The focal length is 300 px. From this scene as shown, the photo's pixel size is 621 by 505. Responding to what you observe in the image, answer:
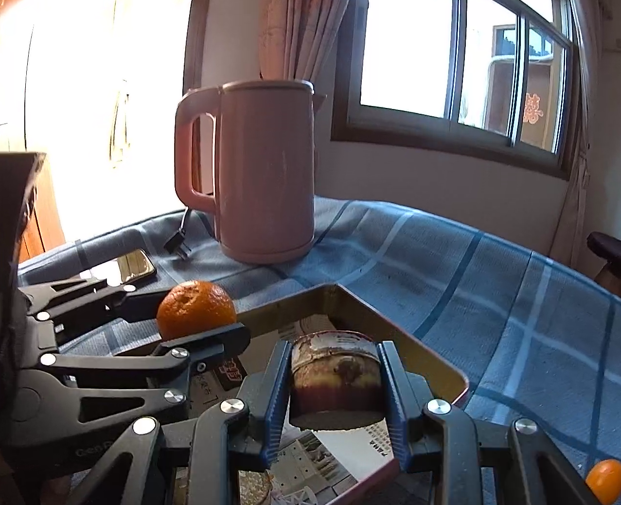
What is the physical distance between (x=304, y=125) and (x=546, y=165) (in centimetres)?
191.5

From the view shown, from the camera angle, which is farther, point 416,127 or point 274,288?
point 416,127

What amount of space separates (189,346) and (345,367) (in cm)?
7.6

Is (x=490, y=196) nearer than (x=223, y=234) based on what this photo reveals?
No

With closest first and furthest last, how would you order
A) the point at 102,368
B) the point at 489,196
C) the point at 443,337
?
1. the point at 102,368
2. the point at 443,337
3. the point at 489,196

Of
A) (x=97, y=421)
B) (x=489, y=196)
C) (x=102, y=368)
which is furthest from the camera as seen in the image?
(x=489, y=196)

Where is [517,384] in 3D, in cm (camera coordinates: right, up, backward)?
(17.3, -10.9, -18.9)

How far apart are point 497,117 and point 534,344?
64.18 inches

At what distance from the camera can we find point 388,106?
3.825 ft

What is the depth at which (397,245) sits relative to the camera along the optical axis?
0.370 metres

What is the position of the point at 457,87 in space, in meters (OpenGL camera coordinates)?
(0.683, 0.805, -1.145)

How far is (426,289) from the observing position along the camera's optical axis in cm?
31.4

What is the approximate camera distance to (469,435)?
5.6 centimetres

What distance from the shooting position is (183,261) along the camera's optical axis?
1.221ft

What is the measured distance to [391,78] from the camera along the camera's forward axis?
1.108 metres

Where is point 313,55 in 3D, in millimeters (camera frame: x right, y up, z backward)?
(-2, 639, -816)

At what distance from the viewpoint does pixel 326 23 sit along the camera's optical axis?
0.764m

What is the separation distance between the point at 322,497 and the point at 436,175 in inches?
53.49

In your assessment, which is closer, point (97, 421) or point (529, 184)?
point (97, 421)

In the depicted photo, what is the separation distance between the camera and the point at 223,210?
37.6 cm

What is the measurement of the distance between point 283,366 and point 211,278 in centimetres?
25.8

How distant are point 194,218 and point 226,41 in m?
0.779

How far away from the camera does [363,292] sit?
1.047 ft
